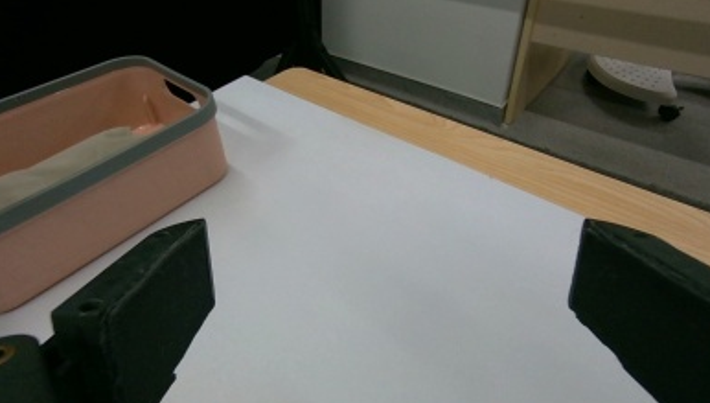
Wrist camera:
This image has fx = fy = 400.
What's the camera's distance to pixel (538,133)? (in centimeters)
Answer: 146.9 centimetres.
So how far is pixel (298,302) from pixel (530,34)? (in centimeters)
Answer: 130.7 centimetres.
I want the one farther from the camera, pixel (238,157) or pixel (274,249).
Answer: Pixel (238,157).
